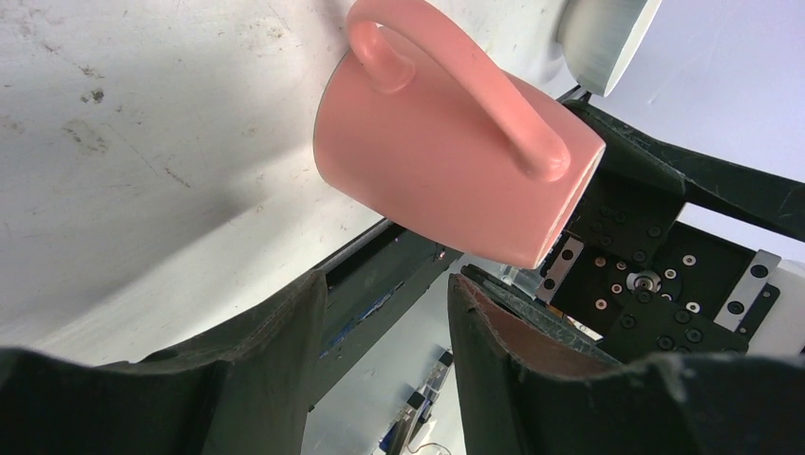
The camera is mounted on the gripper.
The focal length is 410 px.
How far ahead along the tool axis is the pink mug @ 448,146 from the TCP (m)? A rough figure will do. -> Around 0.04 m.
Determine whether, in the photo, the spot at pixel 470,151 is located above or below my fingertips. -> Above.
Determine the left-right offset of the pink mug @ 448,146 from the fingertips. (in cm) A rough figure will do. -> Right 2 cm.
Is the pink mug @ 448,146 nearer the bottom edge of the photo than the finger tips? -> No.
